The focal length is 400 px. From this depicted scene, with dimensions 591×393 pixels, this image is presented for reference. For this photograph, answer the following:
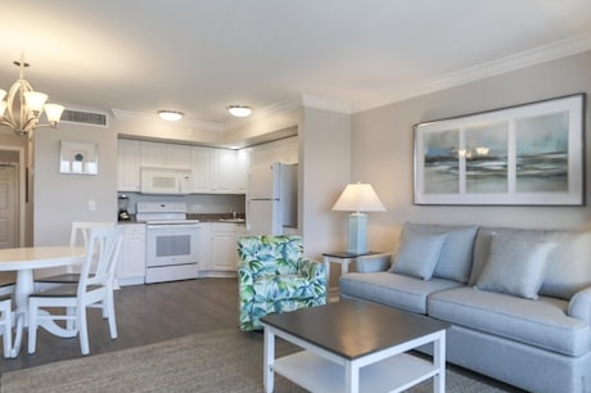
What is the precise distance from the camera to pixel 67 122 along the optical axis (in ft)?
17.2

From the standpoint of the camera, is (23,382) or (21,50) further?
(21,50)

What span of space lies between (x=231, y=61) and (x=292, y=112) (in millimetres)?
1419

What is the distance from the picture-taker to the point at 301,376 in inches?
84.0

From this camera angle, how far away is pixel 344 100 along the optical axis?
15.6 ft

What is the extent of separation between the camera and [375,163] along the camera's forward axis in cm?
461

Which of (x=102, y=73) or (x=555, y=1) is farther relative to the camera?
(x=102, y=73)

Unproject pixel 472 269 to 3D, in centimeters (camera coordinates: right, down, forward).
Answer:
(145, 59, 320)

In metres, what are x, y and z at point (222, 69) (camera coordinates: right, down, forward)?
(-0.66, -1.17, 3.75)

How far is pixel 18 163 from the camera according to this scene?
8.38 m

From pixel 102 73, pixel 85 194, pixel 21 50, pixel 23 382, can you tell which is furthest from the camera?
pixel 85 194

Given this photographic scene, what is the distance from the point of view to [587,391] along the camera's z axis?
2.10 metres

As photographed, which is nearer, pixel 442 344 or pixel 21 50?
pixel 442 344

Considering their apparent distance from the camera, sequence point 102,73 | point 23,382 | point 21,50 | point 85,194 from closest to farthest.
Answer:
point 23,382 < point 21,50 < point 102,73 < point 85,194

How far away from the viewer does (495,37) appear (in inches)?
114

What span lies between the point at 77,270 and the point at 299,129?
10.5ft

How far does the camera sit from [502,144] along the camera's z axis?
3354mm

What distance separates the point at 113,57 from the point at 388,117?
276 centimetres

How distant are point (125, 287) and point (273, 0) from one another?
14.7 ft

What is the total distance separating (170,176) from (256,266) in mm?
3294

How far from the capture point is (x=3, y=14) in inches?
107

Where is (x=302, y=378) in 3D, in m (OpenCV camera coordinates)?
(0.04, 0.96, 2.12)

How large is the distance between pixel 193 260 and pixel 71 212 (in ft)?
5.65
